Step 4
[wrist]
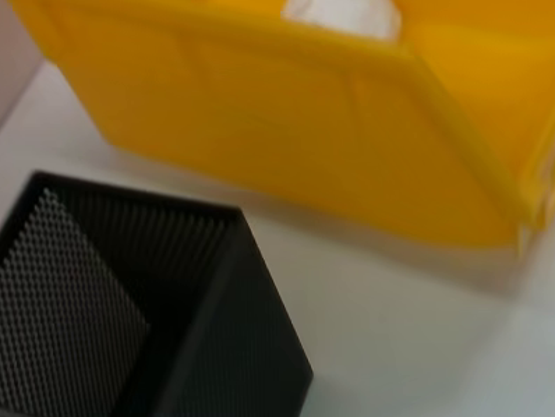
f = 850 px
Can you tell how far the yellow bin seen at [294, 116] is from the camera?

About 30.6 centimeters.

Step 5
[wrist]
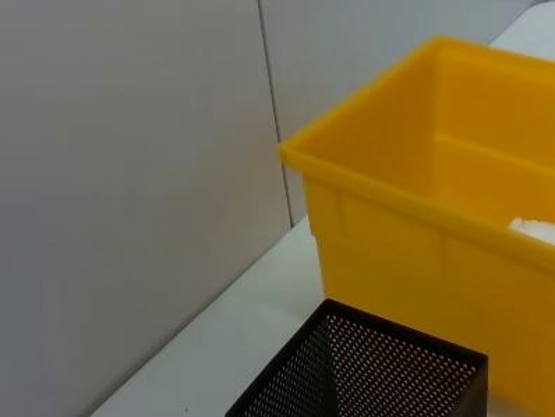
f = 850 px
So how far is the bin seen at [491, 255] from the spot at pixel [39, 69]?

About 21.4 centimeters.

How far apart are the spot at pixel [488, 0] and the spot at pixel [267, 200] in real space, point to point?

About 31.8 centimeters.

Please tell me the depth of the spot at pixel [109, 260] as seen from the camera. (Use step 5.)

About 44.1 centimeters.

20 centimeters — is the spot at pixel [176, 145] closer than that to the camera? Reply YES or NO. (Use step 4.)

NO.

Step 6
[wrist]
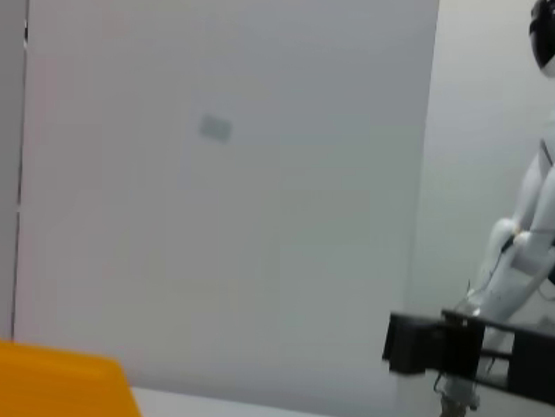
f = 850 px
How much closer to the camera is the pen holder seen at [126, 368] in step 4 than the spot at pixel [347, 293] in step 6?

52.1 centimeters.

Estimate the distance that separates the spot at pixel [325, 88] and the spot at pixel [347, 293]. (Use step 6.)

About 20.3 centimeters.

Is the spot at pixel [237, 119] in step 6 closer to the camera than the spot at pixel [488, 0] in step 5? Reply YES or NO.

NO.

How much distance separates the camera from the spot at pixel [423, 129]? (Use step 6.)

About 82.4 centimeters.

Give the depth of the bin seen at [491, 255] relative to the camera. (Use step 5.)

About 37.7 centimeters.

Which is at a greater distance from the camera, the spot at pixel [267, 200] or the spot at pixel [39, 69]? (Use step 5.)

The spot at pixel [267, 200].

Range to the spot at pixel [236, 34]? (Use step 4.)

About 27.6 centimeters.

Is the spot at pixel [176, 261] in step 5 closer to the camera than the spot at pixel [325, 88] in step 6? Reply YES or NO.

YES.

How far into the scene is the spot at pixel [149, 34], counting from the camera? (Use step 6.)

About 85.9 centimeters.

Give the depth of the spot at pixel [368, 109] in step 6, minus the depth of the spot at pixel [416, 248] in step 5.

42.1 centimeters.

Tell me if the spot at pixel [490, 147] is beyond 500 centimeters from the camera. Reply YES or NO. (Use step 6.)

NO.

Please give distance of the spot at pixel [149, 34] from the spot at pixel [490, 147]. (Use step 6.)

About 188.1 centimeters.

